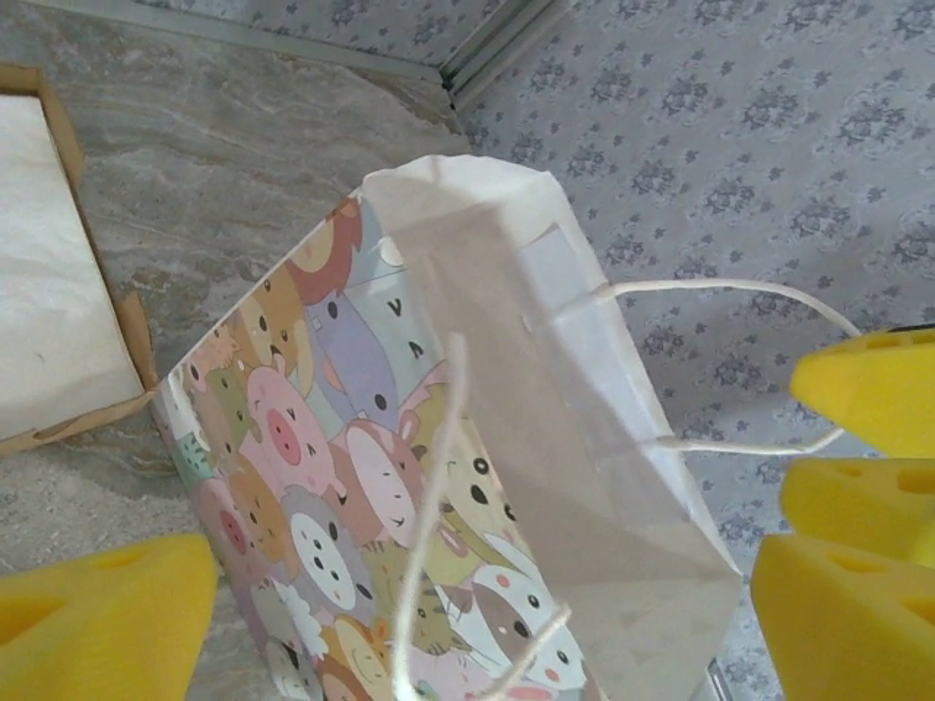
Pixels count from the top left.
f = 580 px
planar fingertip move to the cardboard tray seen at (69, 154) ... left: 25 cm, up: 3 cm
the cardboard tray forward distance from tips along the approach axis ... 29 cm
